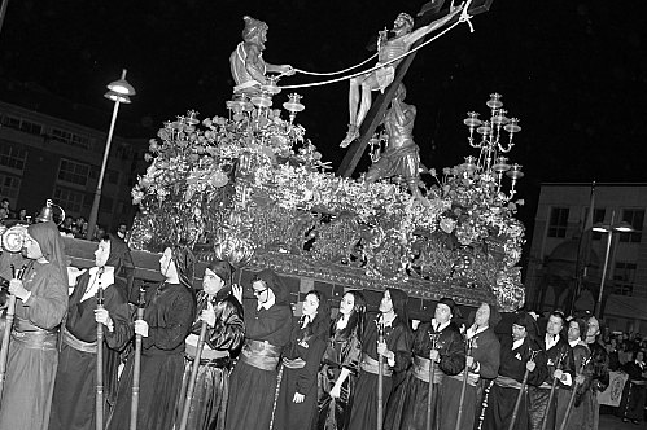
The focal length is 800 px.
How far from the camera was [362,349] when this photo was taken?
8314mm

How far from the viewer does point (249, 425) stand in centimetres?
709

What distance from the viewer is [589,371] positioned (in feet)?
33.1

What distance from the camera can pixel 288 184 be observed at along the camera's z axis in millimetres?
9307

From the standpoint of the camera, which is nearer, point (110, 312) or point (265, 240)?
point (110, 312)

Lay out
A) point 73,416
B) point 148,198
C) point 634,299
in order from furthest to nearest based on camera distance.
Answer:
point 634,299 → point 148,198 → point 73,416

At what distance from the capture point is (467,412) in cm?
888

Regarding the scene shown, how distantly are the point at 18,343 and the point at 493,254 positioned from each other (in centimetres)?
757

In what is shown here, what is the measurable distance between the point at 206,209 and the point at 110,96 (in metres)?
6.04

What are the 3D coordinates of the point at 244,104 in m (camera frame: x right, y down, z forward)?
(-0.96, -1.34, 9.72)

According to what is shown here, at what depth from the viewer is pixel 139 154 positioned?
48.7 metres

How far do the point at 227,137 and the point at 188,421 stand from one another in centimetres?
403

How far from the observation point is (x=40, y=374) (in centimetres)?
592

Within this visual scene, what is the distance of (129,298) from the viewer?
6.81m

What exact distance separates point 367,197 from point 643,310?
34834 millimetres

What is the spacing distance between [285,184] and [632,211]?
38436 millimetres

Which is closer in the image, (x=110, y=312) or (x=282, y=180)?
(x=110, y=312)

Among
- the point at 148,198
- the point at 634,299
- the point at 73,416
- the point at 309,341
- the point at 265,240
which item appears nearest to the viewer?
the point at 73,416

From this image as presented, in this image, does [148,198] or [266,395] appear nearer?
[266,395]

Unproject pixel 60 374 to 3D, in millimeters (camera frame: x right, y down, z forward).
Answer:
(-2075, 1262, 6230)

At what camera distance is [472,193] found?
11.7 m

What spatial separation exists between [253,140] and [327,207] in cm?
124

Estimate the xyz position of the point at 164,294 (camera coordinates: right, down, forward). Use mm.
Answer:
(-1348, 674, 6719)
